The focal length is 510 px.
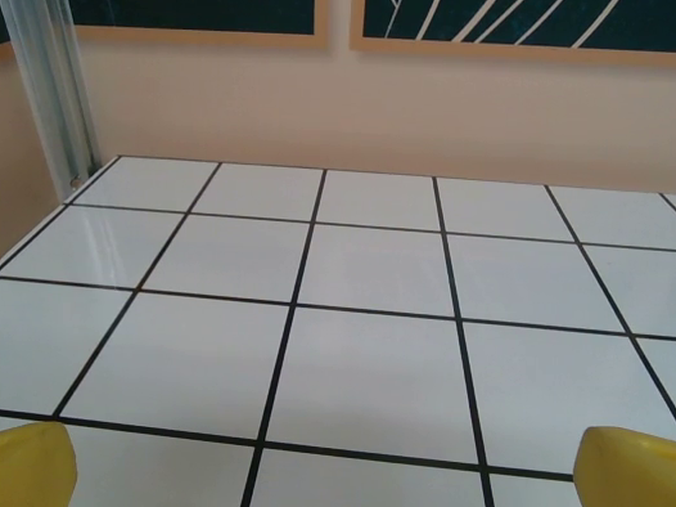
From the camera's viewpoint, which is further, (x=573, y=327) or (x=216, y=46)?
(x=216, y=46)

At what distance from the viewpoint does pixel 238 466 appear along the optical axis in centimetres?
21.6

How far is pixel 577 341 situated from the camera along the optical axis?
29.4 centimetres

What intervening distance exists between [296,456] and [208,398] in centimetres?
5.4

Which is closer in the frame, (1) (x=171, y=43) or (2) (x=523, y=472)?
(2) (x=523, y=472)

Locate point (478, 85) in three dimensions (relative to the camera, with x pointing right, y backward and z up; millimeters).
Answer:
(122, -449, 146)

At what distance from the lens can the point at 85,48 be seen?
17.93 inches

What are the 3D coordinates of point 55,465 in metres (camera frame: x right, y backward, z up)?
(-0.050, -0.086, -0.037)

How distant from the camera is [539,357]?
0.283 m

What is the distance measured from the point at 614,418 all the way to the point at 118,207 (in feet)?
1.200

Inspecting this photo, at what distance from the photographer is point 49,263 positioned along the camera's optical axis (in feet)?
1.098

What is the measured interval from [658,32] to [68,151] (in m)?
0.527

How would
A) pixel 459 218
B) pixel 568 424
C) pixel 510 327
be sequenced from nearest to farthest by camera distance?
pixel 568 424 < pixel 510 327 < pixel 459 218

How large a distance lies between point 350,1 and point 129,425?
1.188 feet

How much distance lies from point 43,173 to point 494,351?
418 millimetres

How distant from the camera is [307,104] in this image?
46.8 centimetres

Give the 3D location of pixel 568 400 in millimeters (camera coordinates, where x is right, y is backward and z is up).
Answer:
(116, -257, -74)

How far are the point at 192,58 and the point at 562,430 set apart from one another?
0.411 m

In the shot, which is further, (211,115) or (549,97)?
(211,115)

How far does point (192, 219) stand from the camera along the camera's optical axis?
39.1 cm

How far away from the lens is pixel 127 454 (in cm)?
21.8

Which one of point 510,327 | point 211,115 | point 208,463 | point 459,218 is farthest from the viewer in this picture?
point 211,115

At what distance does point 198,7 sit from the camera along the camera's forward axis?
0.432 m
